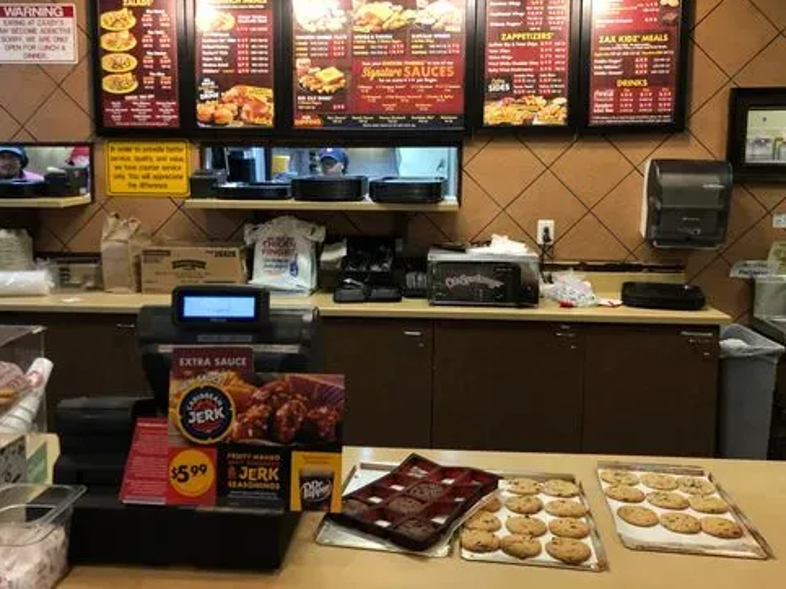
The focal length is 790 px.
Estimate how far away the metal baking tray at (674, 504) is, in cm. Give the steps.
Edge pixels: (597, 463), (773, 556)
Real span ≈ 38.3 cm
Apparent span = √((773 − 597)² + (556 − 463)²) = 199 px
Distance from the camera = focal length × real span / apparent span = 790 × 38.3 / 199 = 152.0 cm
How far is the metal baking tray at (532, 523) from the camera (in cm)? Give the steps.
Edge pixels: (458, 541), (604, 553)
Real span ≈ 27.4 cm
Apparent span = √((604 − 458)² + (553 − 541)²) = 146 px
Distance from the camera = focal length × real span / apparent span = 790 × 27.4 / 146 = 148.3 cm
